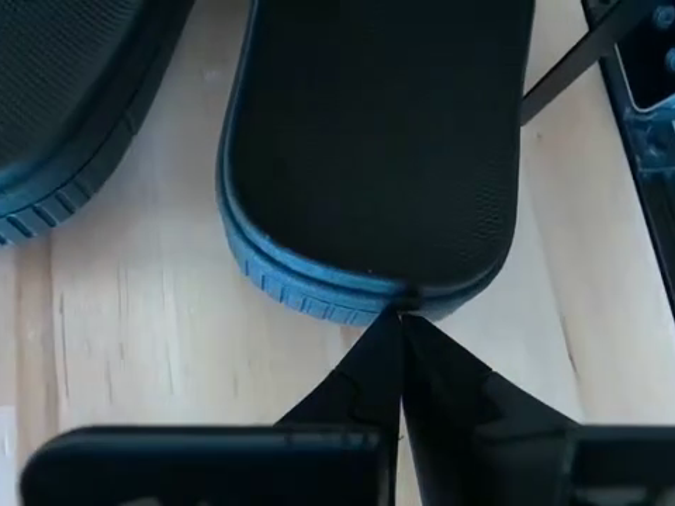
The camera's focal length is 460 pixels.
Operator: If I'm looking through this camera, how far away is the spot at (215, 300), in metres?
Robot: 0.147 metres.
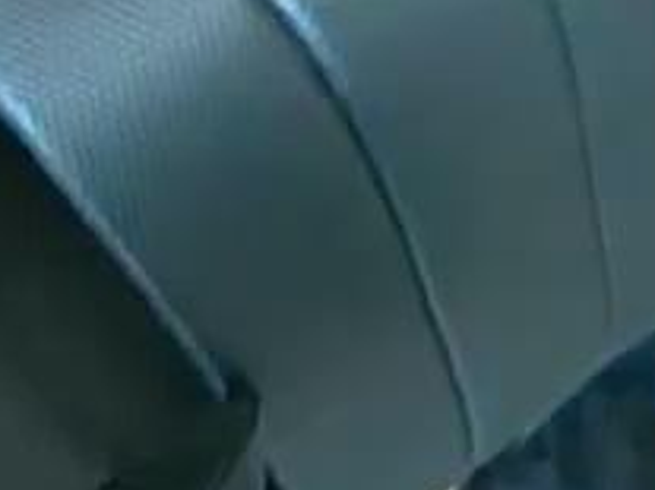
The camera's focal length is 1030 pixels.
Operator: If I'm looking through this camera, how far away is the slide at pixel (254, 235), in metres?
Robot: 0.109 metres.
